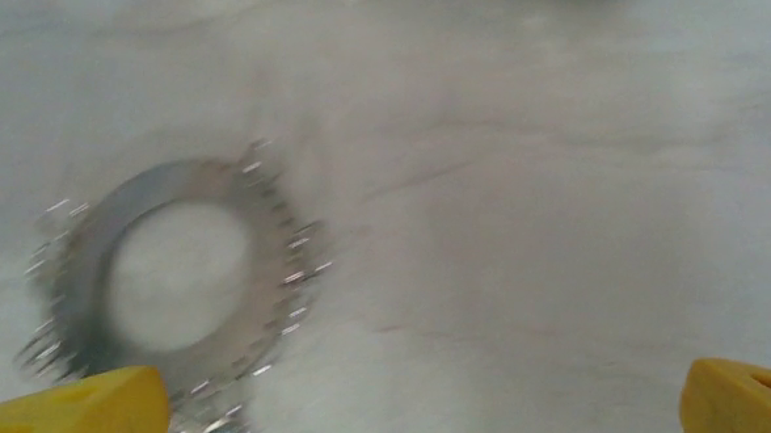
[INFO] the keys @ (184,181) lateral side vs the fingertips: left
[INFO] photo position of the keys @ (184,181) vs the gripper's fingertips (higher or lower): higher
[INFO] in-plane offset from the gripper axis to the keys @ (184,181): left 0.139 m; down 0.053 m
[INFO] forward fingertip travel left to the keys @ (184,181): 0.210 m
